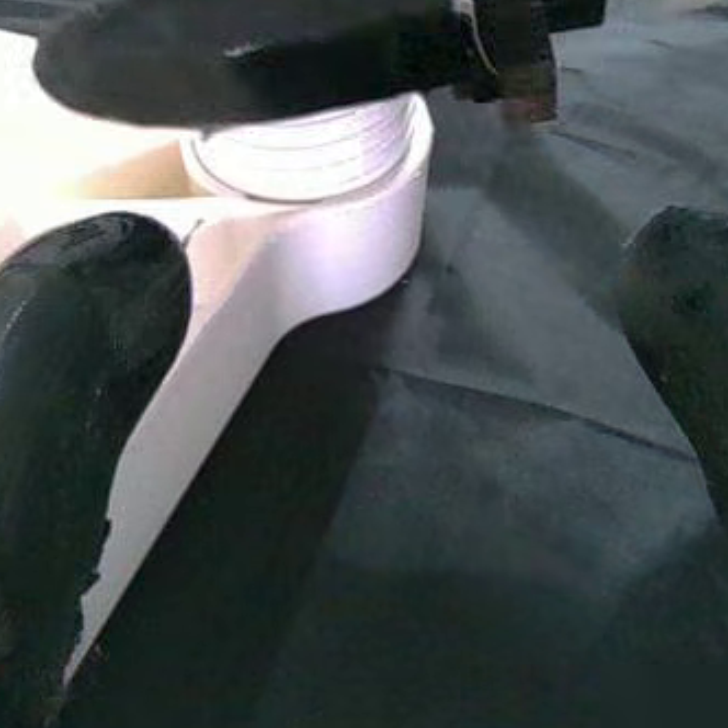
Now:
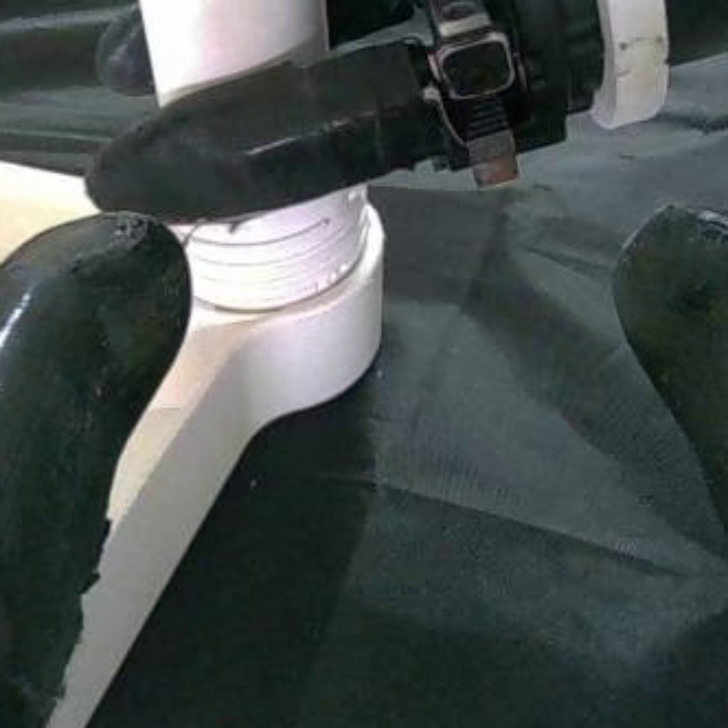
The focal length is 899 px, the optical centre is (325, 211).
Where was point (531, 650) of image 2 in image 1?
[550, 533]
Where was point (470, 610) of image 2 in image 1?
[486, 492]
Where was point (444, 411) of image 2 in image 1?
[463, 292]
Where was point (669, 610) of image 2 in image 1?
[695, 500]
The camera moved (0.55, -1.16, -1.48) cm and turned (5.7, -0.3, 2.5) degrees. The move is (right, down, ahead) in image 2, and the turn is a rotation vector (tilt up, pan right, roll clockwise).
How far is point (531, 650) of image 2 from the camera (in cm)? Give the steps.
Match in image 1: (550, 533)
Lens distortion: small
Corrected for the turn = (550, 533) rotated by (-5.7, 0.3, -2.5) degrees = (581, 628)
Shift in x = 581 - 531 = 50 px
Pixels from centre = 581 - 325 = 256 px
Depth = (focal length * move right - pixels from centre * move ahead) / shift = (899 * 0.55 - 256 * (-1.48)) / 50 = (494.45 - (-378.88)) / 50 = 873.33 / 50 = 17.5 cm
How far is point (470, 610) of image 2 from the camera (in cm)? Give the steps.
Match in image 1: (486, 492)
Lens distortion: small
Corrected for the turn = (486, 492) rotated by (-5.7, 0.3, -2.5) degrees = (511, 586)
Shift in x = 511 - 470 = 41 px
Pixels from centre = 511 - 325 = 186 px
Depth = (focal length * move right - pixels from centre * move ahead) / shift = (899 * 0.55 - 186 * (-1.48)) / 41 = (494.45 - (-275.28)) / 41 = 769.73 / 41 = 18.8 cm
